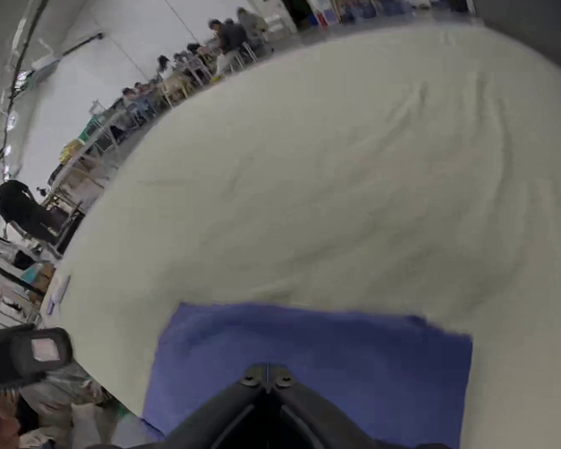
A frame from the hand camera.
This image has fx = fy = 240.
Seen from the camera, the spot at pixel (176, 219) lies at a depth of 41 centimetres.
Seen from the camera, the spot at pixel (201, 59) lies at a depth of 440 centimetres.
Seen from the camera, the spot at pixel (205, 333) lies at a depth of 22 centimetres.
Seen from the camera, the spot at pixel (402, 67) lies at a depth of 43 centimetres.
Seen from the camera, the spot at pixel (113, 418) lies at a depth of 62 centimetres.
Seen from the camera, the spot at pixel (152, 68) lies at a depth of 636 centimetres.
